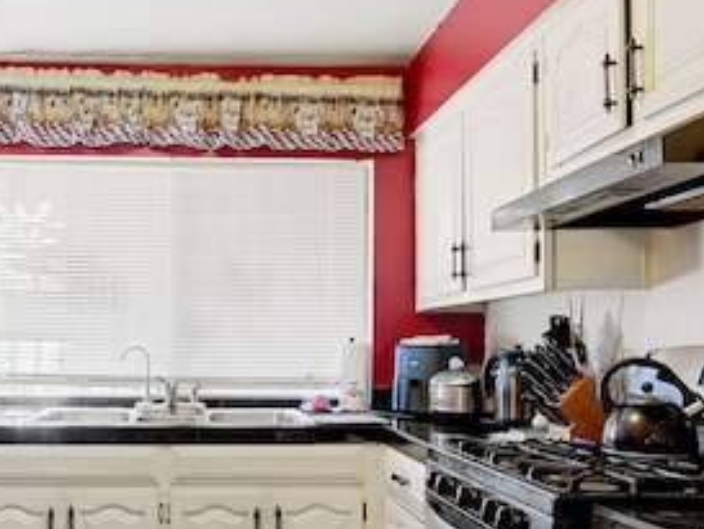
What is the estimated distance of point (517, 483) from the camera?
162 centimetres

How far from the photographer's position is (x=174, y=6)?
303 cm

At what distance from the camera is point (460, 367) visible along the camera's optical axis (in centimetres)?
303

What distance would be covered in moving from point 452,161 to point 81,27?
61.9 inches

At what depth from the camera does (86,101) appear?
11.0 ft

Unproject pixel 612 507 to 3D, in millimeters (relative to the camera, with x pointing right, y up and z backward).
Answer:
(436, -425, -1429)

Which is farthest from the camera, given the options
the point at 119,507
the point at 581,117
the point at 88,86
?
the point at 88,86

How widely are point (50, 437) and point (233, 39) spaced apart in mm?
1832

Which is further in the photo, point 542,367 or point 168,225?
point 168,225

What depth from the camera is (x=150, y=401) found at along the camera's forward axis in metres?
3.33

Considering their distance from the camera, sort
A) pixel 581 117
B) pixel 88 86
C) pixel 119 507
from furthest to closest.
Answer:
pixel 88 86 → pixel 119 507 → pixel 581 117

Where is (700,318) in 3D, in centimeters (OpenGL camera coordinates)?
(86, -15, -222)

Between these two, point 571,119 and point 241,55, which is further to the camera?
point 241,55

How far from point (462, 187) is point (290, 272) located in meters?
0.96

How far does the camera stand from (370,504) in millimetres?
2847

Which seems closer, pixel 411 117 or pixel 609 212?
pixel 609 212

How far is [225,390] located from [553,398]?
144 cm

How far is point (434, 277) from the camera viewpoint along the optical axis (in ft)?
10.8

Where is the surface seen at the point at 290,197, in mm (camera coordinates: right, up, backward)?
(-306, 301, -3665)

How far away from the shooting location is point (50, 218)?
3.38 metres

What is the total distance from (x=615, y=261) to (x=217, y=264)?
5.71 ft

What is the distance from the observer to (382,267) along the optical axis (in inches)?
145

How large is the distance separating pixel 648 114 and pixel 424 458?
3.68 ft
